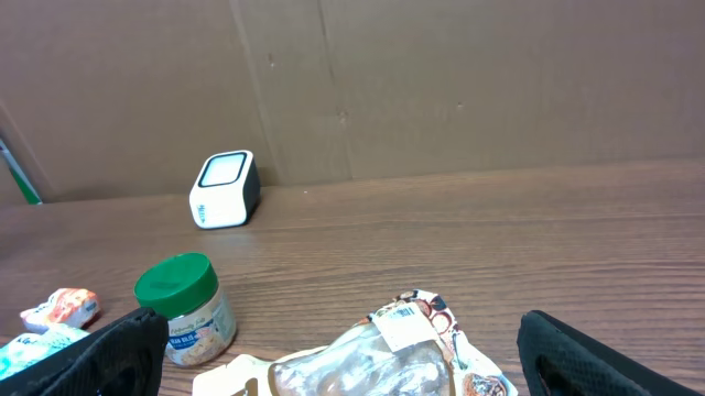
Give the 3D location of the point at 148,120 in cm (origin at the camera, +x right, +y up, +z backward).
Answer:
(-39.7, 15.0, -70.1)

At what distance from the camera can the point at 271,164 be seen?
0.68 metres

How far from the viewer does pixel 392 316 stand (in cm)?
29.8

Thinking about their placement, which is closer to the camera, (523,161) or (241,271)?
(241,271)

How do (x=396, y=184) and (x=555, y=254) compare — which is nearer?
(x=555, y=254)

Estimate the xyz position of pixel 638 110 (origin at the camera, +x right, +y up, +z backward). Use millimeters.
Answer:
(411, 122, -503)

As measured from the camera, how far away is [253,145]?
67.0cm

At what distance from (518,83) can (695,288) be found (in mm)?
330

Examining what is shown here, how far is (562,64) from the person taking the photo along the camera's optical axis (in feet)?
1.63

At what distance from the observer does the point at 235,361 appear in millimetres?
306

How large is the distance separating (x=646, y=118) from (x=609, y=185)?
12.1 cm

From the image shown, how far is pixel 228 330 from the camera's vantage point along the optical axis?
0.34 metres

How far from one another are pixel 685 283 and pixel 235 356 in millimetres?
411

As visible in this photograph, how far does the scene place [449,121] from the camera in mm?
569

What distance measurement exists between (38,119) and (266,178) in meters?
0.53

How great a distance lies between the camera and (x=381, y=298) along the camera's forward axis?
0.36m

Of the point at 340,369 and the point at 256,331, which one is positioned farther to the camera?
the point at 256,331

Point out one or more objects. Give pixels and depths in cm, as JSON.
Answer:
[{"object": "white label", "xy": [404, 311], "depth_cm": 29.9}, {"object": "brown cardboard wall", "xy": [442, 76], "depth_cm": 54.0}]
